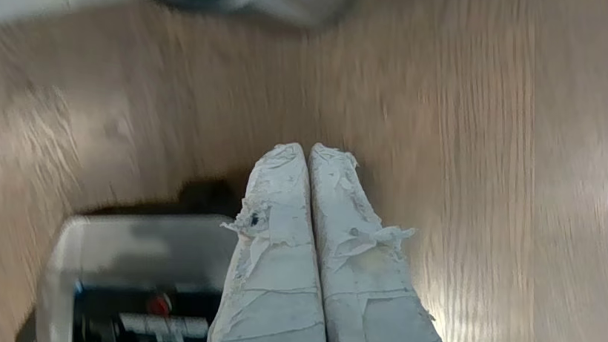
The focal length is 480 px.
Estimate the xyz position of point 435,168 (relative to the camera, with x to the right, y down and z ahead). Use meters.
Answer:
(0.198, -0.003, 0.743)

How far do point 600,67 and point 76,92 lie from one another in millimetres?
845

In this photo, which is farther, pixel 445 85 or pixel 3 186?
pixel 3 186

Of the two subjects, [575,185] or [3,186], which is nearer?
[575,185]

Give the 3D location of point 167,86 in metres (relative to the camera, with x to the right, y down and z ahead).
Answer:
(-0.240, -0.148, 0.825)

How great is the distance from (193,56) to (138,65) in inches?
4.35

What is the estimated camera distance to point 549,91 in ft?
2.273

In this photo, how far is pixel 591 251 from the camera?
718 millimetres

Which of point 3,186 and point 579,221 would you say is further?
point 3,186

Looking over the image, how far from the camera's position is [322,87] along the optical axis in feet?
2.501

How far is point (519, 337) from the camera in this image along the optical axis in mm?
760

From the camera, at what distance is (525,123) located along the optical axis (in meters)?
0.706

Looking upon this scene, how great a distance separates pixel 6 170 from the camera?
0.934m

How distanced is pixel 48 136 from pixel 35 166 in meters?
0.072

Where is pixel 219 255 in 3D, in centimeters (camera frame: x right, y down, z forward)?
(-11.0, 10.9, 60.8)

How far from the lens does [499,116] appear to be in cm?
71.1

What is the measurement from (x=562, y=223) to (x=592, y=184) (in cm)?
6.8

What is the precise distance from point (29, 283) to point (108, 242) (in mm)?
458

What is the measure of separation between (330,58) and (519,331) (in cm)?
51.5

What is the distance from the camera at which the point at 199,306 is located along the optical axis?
1.980 ft

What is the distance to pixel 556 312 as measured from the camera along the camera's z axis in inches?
29.24
